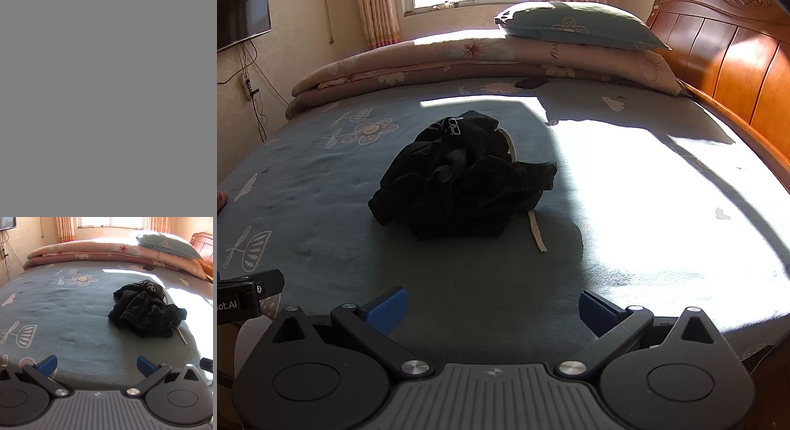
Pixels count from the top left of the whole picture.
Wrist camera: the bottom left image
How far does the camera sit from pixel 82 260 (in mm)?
1036

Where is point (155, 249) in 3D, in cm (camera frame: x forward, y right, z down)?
(89.8, 45.5, -67.0)

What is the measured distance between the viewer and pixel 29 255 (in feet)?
3.33

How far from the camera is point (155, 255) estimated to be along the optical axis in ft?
3.00

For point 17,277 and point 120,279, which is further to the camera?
point 17,277

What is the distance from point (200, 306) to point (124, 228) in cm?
234.1

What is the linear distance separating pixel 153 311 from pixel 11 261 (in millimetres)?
1969

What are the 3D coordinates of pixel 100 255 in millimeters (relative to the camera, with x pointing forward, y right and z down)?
(1002, -46, -628)

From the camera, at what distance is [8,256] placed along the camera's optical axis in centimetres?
113.0

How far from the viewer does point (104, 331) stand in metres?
0.38

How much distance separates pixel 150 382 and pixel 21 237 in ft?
7.66

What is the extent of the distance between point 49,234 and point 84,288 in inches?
94.05

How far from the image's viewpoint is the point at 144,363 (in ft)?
0.38

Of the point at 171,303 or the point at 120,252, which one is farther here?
the point at 120,252

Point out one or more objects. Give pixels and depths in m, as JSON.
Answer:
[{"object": "heap mid-bed", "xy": [66, 315], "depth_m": 0.429}]

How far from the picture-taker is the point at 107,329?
384 millimetres

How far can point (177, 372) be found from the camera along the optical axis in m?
0.08

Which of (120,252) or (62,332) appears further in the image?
(120,252)
